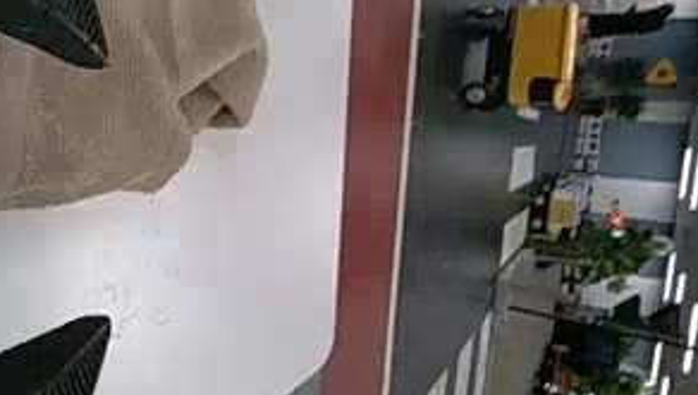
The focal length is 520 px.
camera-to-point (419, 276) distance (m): 3.69
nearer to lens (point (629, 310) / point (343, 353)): point (343, 353)
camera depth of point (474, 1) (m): 4.14
